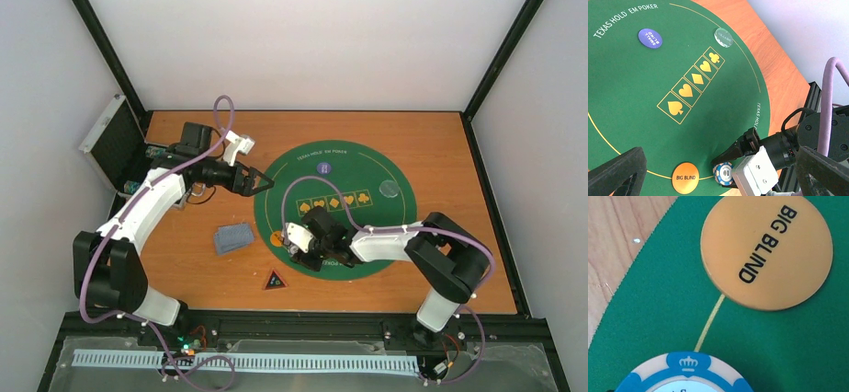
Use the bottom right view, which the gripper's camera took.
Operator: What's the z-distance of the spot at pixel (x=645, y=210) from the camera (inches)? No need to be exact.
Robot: 4 inches.
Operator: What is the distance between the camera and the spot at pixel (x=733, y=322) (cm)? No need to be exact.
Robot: 10 centimetres.
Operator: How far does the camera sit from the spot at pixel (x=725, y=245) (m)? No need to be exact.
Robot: 0.11 metres.
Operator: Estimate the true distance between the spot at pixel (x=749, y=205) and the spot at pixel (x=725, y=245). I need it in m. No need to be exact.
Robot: 0.02 metres.
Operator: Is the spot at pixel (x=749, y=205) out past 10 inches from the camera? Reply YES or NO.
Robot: NO.
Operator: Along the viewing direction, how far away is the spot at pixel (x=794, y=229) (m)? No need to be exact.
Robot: 0.11 metres.
